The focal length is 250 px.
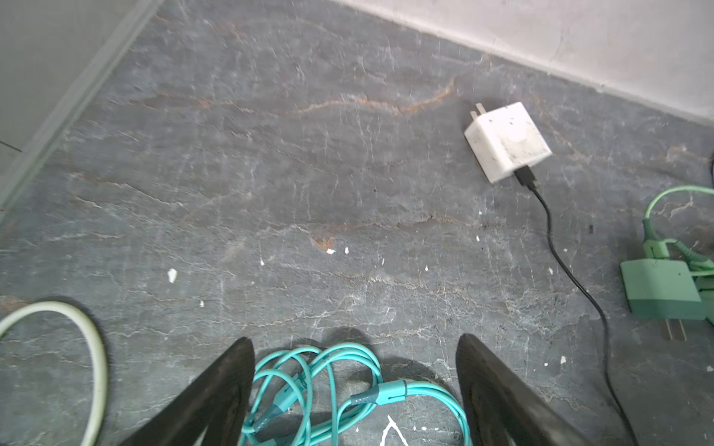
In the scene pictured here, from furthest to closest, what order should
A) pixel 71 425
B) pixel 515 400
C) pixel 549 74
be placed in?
pixel 549 74 > pixel 71 425 > pixel 515 400

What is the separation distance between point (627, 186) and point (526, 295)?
6.79 inches

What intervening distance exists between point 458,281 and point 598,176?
7.74 inches

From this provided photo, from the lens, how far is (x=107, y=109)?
24.0 centimetres

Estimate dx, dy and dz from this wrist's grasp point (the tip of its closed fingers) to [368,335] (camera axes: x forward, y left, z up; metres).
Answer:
(0.110, -0.010, -0.044)

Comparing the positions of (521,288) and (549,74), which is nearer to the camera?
(521,288)

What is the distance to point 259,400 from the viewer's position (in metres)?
0.183

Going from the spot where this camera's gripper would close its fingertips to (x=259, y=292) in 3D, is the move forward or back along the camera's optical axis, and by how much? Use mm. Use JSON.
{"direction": "forward", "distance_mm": 112}

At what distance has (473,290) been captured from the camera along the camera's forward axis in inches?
8.71

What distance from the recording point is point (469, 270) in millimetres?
226

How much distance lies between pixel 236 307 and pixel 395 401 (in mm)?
139

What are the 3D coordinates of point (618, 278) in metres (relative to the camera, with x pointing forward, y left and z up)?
(0.236, -0.247, -0.059)

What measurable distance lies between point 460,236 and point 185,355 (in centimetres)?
24.5

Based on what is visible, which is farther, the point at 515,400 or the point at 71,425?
the point at 71,425

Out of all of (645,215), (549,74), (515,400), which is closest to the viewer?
(515,400)

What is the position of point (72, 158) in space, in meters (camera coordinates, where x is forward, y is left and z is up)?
(0.224, 0.257, 0.044)

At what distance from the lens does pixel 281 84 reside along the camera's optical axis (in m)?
0.265

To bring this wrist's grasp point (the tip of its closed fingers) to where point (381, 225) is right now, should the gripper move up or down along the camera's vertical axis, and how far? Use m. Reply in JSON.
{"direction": "up", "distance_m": 0.039}

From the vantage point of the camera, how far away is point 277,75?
0.878 feet

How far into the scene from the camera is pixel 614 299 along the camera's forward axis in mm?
230

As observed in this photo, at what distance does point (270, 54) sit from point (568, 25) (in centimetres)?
33.8

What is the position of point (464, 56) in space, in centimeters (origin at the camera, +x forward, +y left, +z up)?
(29.7, -12.7, 17.2)

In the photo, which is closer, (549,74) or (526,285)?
(526,285)

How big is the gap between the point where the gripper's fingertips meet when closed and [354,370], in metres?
0.121

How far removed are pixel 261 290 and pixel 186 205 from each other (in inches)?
3.89

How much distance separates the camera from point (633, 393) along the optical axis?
209mm

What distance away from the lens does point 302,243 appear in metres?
0.220
